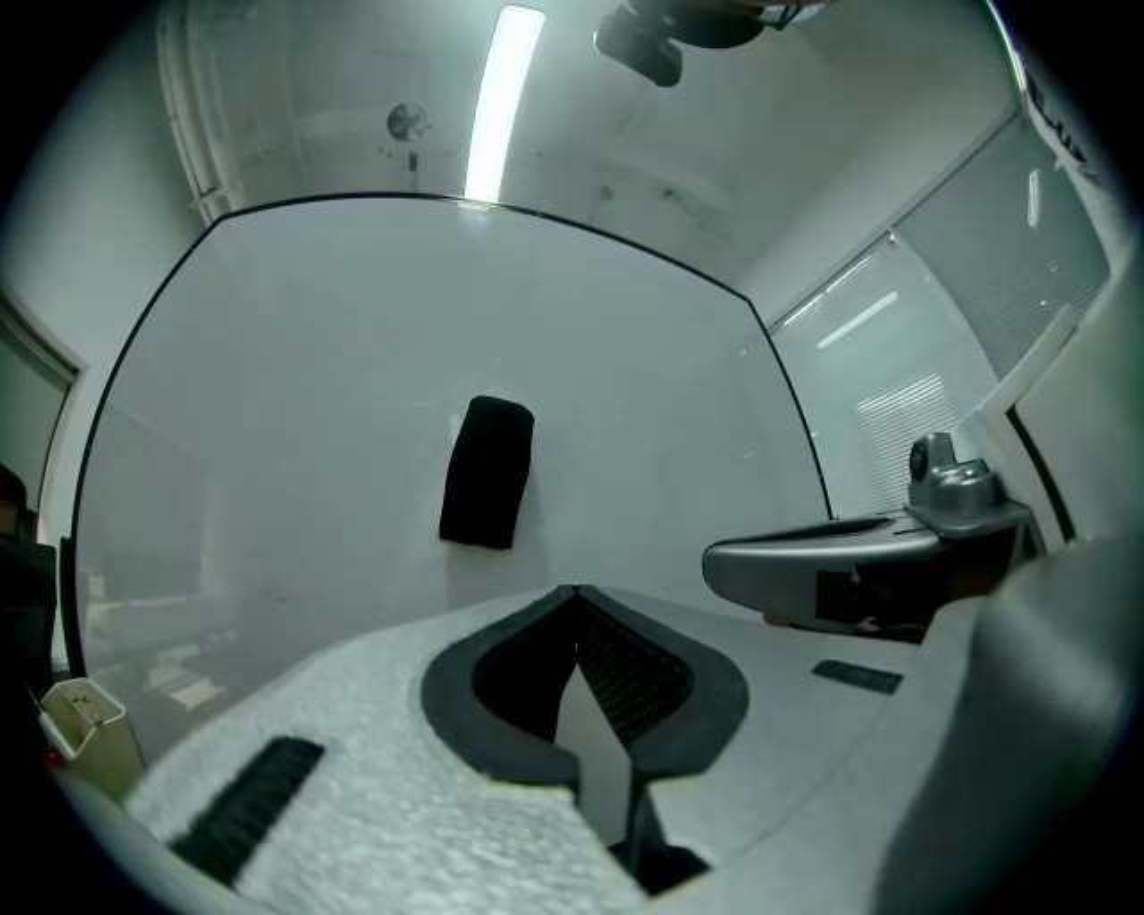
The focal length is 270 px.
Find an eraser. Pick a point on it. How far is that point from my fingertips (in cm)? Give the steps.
Where the fingertips would meet: pixel (590, 580), depth ≈ 11.0 cm
Eraser: pixel (485, 470), depth ≈ 19.3 cm
Forward = object depth - fingertip depth = 19.3 - 11.0 = 8.3 cm
Right of the fingertips ≈ -7.2 cm
Down from the fingertips ≈ -4.3 cm
Straight-line distance = sqrt(forward^2 + right^2 + down^2) = sqrt(8.3^2 + (-7.2)^2 + (-4.3)^2) = 11.8 cm
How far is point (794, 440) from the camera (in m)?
0.435
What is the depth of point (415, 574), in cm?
17.1
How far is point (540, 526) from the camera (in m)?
0.216
